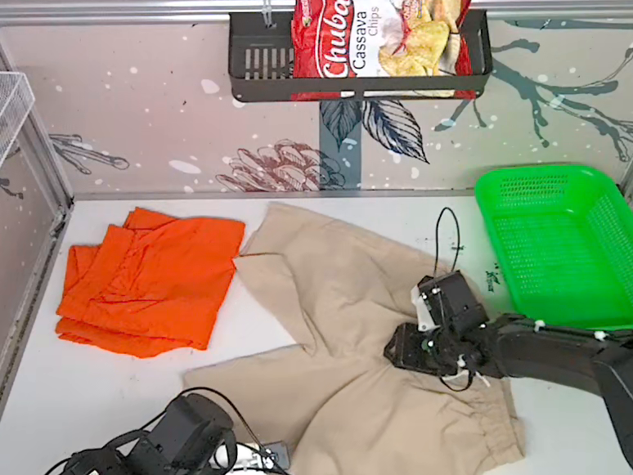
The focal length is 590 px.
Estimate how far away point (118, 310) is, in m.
1.000
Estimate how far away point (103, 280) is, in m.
1.067
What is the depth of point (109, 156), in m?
1.210
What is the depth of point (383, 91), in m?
0.909
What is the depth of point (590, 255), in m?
1.132
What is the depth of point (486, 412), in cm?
89.0
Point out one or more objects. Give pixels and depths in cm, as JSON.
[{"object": "red cassava chips bag", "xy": [352, 39], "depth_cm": 89.6}]
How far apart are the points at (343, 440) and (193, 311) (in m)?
0.323
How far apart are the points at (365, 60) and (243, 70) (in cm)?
19.7
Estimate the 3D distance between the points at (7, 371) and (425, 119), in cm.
88.7
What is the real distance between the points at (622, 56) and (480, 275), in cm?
45.9
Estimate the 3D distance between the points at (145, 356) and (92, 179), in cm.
45.2
